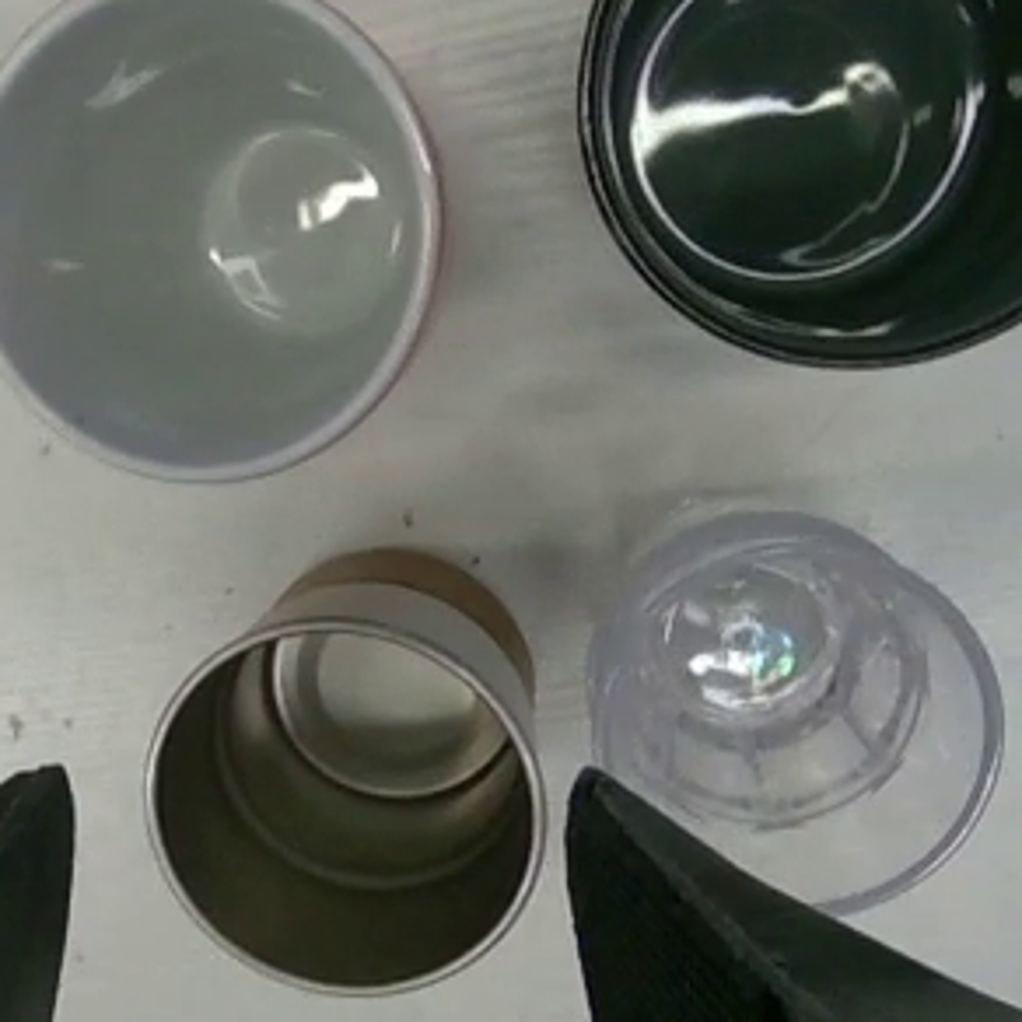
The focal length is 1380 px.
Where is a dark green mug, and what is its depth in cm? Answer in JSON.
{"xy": [904, 26], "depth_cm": 27.2}
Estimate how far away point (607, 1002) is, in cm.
13.3
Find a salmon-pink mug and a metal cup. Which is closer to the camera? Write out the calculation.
Salmon-pink mug: at (190, 183), depth ~ 31.1 cm
Metal cup: at (344, 775), depth ~ 34.8 cm
Comparison: 31.1 < 34.8
Closer to the camera: salmon-pink mug
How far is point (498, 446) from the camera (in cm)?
32.2
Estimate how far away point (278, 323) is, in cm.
32.3
